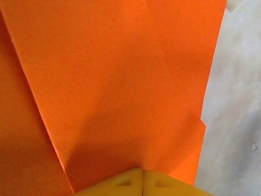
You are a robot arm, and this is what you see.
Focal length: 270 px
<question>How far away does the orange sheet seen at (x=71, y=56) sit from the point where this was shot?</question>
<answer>6.0 centimeters</answer>
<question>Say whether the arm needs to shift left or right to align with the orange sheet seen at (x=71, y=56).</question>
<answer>Left</answer>
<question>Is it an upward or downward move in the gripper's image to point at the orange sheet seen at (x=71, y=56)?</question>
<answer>Up</answer>
